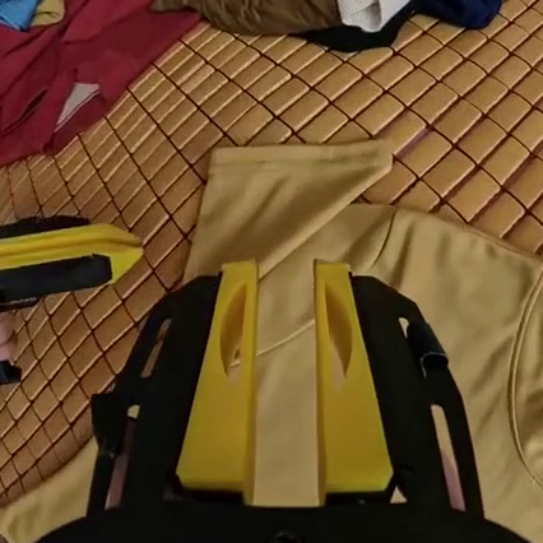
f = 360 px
Estimate depth: the point at [88, 29].
Answer:
35.0 cm
Estimate depth: the point at [309, 477].
Answer:
19.3 cm
Estimate depth: the point at [209, 226].
Answer:
24.6 cm
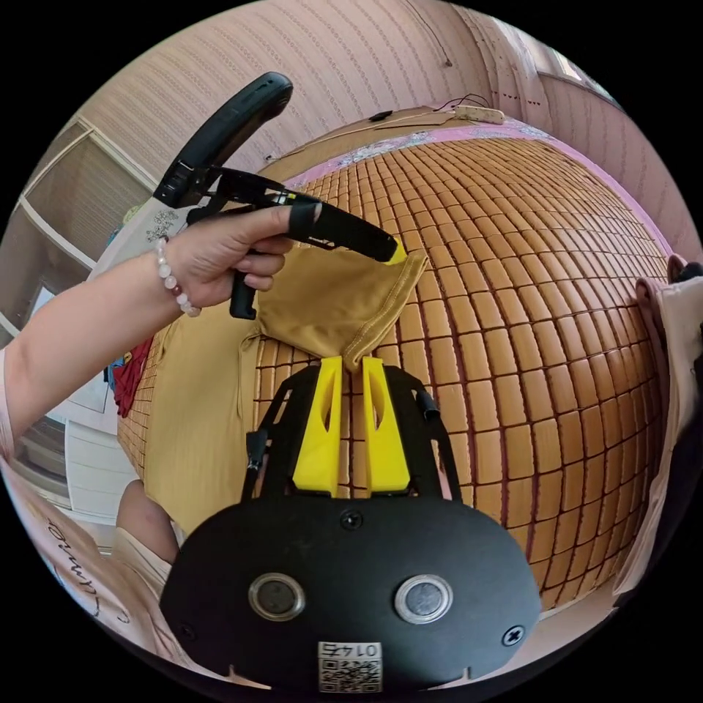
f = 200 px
Estimate depth: the point at [433, 296].
Answer:
16.9 cm
Estimate depth: the point at [176, 406].
Answer:
29.4 cm
Estimate depth: the point at [467, 378].
Answer:
13.5 cm
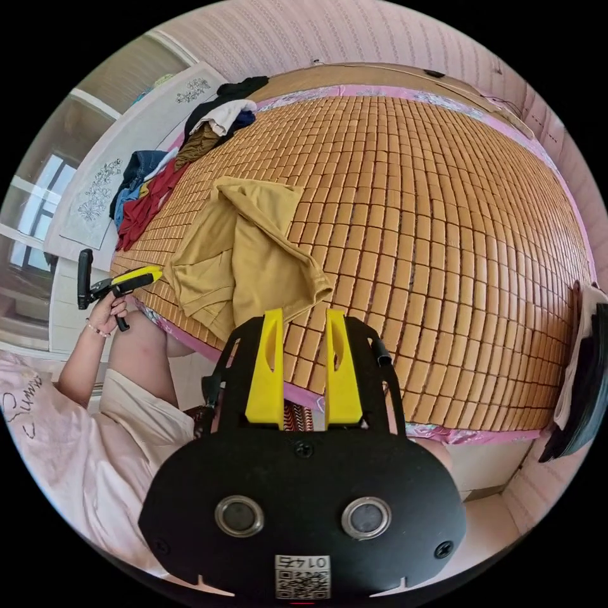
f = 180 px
Estimate depth: the point at [424, 302].
Answer:
17.5 cm
Estimate depth: the point at [313, 395].
Answer:
20.1 cm
Estimate depth: the point at [342, 295].
Answer:
20.4 cm
